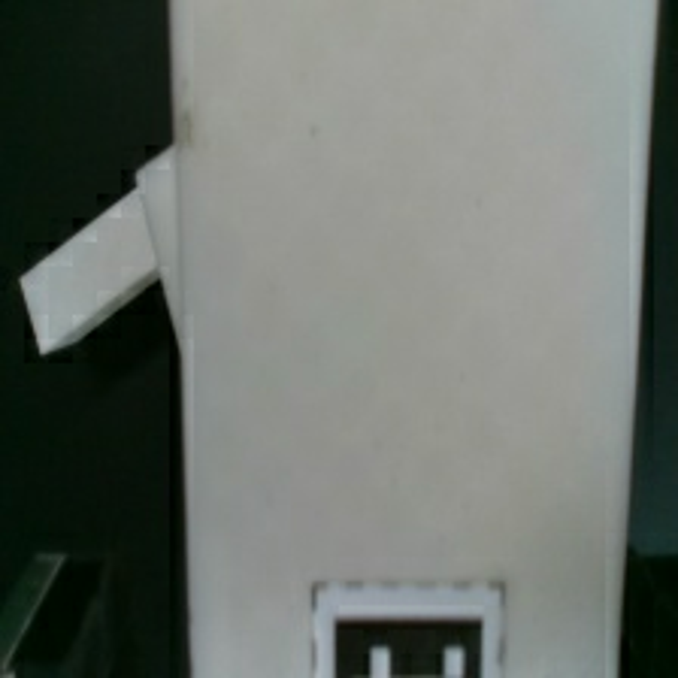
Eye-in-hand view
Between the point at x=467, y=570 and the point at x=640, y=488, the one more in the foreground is the point at x=467, y=570.
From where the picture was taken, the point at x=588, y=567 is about 6cm away.
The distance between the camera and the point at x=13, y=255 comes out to 23cm.
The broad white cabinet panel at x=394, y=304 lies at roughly 6cm from the camera.
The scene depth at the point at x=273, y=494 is 6cm.
